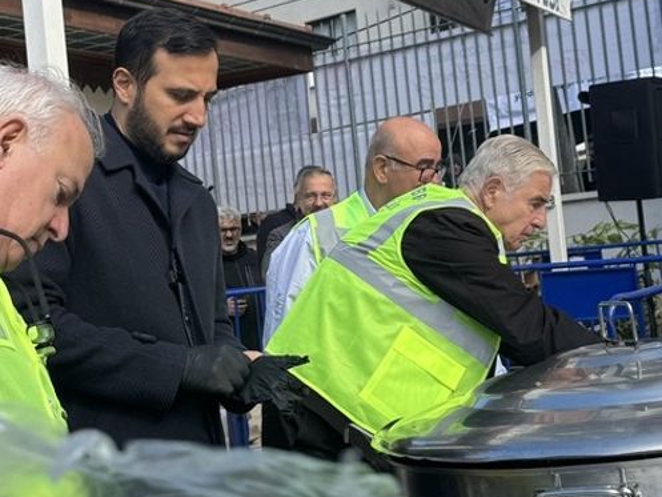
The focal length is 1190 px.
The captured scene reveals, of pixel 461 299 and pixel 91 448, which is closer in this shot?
pixel 91 448

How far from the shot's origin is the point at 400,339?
269 centimetres

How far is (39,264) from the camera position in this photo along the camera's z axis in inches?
85.9

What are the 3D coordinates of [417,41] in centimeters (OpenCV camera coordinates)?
(74, -178, 1012)

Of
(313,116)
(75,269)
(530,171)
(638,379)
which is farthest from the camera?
(313,116)

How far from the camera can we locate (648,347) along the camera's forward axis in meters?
2.19

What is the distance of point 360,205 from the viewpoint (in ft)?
13.6

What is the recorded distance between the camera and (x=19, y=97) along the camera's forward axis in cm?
146

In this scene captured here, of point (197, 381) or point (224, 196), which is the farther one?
point (224, 196)

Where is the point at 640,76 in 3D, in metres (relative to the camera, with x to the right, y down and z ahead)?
(2.48, -1.38, 9.45)

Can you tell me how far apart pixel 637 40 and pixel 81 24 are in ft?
15.3

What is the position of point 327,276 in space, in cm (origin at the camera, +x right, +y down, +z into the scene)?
(-1, 6, 279)

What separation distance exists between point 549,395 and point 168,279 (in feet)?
2.74

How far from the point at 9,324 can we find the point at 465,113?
8.93 metres

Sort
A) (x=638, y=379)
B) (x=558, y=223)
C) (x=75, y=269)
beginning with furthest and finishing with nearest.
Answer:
(x=558, y=223)
(x=75, y=269)
(x=638, y=379)

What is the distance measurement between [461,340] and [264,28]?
23.4ft

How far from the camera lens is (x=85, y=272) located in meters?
2.30

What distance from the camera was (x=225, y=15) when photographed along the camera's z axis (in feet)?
29.5

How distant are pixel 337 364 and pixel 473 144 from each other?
25.7ft

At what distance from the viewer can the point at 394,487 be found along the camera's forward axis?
77 cm

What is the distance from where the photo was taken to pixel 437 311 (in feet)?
8.85

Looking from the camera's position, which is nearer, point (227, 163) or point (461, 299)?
point (461, 299)

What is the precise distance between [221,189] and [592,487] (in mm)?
10055
